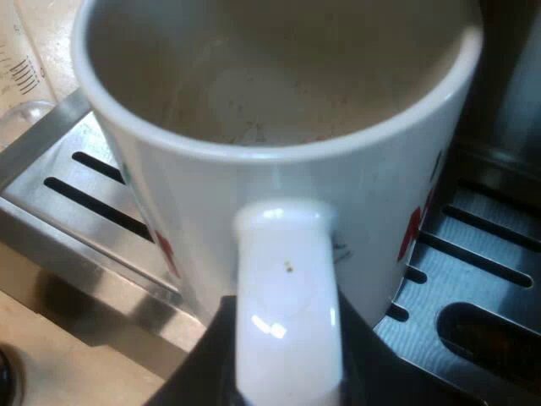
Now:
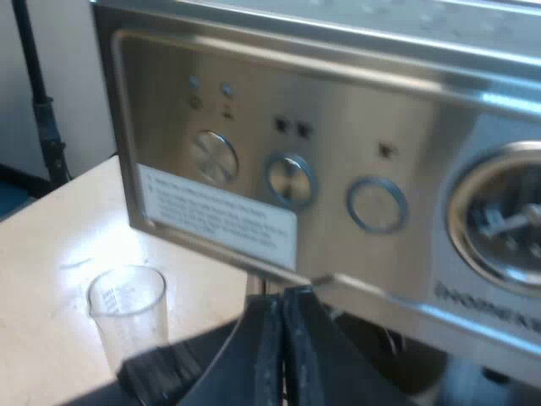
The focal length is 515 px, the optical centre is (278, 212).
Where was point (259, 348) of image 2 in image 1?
on the gripper
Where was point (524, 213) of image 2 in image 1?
out of view
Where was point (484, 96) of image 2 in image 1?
out of view
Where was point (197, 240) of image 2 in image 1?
out of view
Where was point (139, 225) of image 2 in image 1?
out of view
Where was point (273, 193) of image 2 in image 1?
out of view
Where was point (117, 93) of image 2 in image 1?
out of view
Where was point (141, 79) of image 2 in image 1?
out of view
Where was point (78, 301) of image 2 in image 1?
out of view
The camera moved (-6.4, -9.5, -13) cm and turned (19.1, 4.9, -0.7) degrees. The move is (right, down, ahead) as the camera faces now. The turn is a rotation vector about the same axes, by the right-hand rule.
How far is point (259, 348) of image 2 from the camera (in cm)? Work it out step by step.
Match in image 1: it moves with the camera, so can't triangulate
Depth: about 8.8 cm
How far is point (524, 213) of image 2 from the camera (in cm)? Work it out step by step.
Match in image 1: out of view, so can't triangulate
Depth: about 14.5 cm
